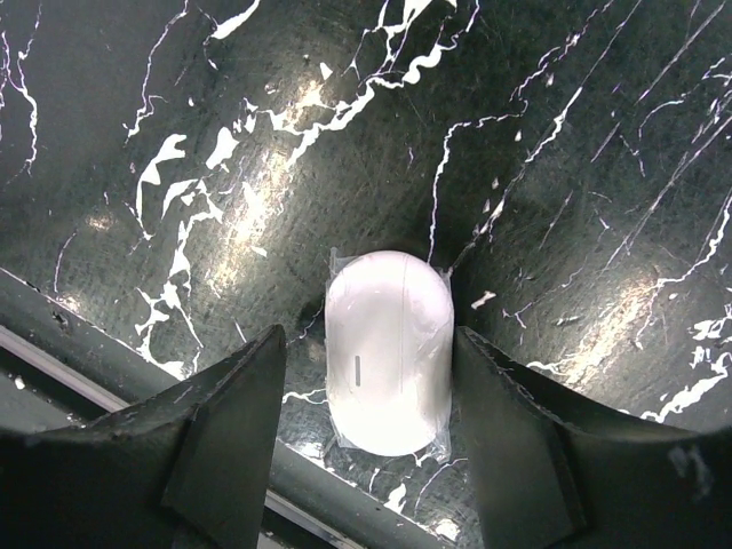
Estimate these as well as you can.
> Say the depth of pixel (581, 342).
14.6 centimetres
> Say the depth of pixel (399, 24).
13.0 centimetres
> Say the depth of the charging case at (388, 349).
13.2 centimetres
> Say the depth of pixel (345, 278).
13.1 centimetres
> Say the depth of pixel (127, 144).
15.3 centimetres
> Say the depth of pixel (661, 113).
12.6 centimetres
